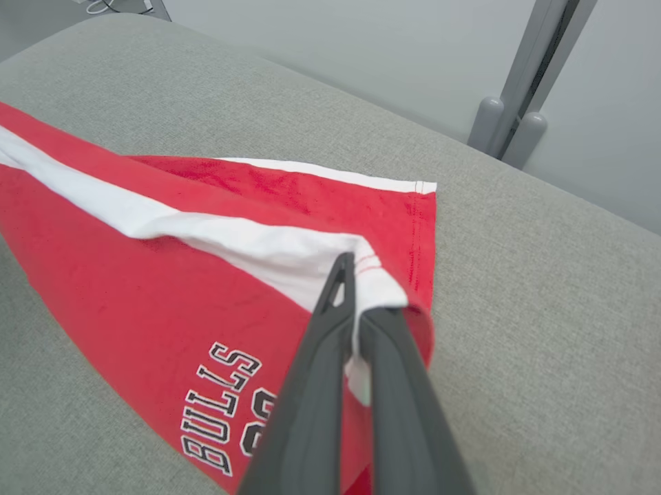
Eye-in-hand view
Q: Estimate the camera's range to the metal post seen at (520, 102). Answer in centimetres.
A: 48.9
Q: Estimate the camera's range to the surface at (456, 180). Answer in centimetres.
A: 28.7
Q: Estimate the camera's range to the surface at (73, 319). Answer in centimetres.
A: 17.7
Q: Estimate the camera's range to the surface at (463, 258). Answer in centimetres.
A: 24.2
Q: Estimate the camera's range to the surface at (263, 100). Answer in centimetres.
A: 36.3
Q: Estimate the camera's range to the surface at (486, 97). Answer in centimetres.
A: 51.3
